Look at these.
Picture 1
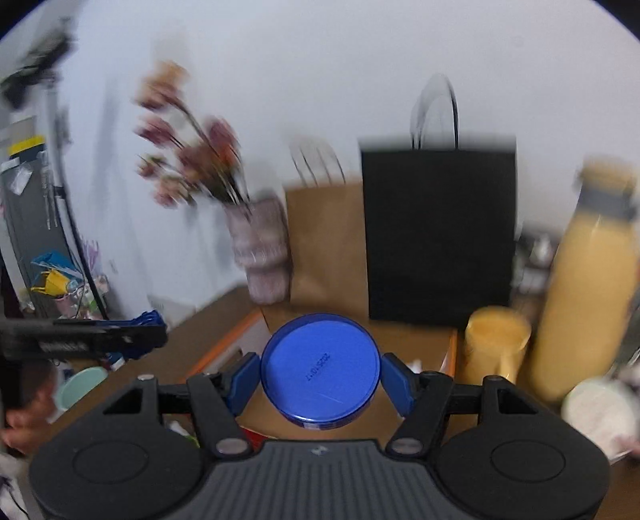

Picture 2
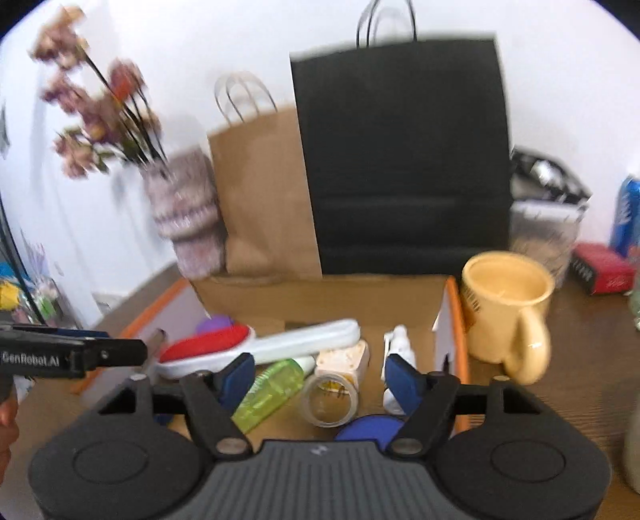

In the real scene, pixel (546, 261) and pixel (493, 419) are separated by 359 millimeters, point to point.
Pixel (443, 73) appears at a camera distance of 238 millimeters.
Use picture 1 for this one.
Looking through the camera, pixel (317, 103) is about 535 millimeters away.
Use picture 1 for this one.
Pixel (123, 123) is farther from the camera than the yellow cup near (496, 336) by 506 millimeters.
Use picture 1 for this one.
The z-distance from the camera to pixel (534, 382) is 344 millimeters.
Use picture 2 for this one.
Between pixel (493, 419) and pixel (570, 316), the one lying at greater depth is pixel (570, 316).
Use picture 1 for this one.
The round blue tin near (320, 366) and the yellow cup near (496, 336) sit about 338 millimeters from each other.
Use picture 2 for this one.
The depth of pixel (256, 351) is 279 millimeters.
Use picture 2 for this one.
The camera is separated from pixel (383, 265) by 389 millimeters.
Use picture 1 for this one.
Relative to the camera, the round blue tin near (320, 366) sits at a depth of 133 millimeters.
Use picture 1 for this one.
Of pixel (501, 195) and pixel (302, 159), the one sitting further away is pixel (302, 159).
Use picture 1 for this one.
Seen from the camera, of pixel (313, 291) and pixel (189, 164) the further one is pixel (313, 291).
